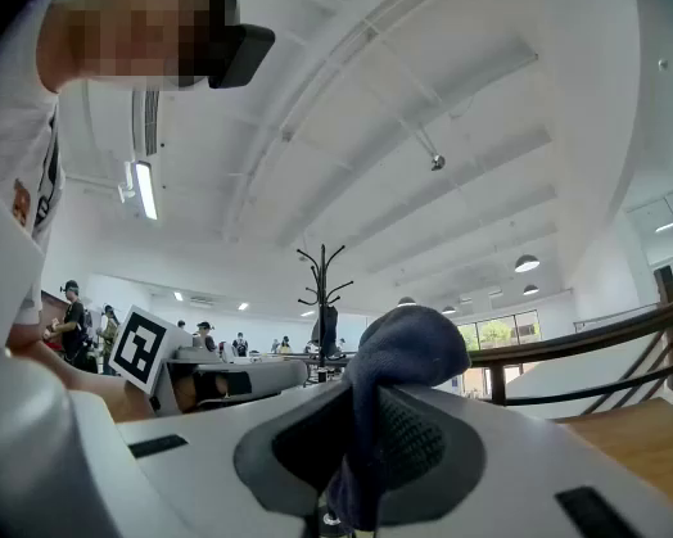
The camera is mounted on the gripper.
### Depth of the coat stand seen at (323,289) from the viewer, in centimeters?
156.0 cm

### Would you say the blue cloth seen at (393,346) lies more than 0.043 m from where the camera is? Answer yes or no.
Yes

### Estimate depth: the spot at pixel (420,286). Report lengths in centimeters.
692.1 cm

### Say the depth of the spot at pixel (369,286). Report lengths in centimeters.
703.8 cm

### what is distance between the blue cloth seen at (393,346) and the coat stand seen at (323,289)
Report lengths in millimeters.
1473 mm

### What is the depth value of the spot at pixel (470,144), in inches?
114.5 in

